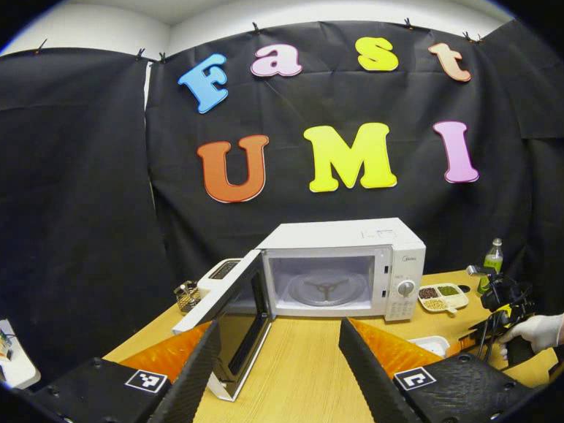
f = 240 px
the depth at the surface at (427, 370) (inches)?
About 2.4 in.
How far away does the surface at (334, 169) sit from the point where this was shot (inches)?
About 32.3 in.
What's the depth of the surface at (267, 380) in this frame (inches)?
About 13.4 in.
